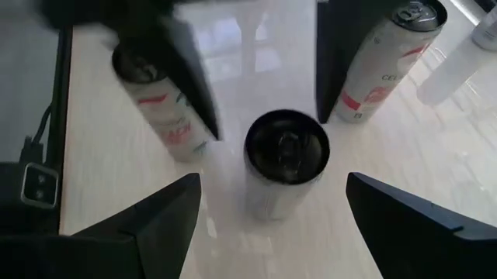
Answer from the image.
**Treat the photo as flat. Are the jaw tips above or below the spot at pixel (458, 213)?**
Above.

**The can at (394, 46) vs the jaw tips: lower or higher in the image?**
Higher.

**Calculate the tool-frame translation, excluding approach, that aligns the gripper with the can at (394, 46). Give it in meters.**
0.118 m to the right and 0.056 m up.

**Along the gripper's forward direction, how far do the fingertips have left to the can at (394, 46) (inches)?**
About 5.9 in.

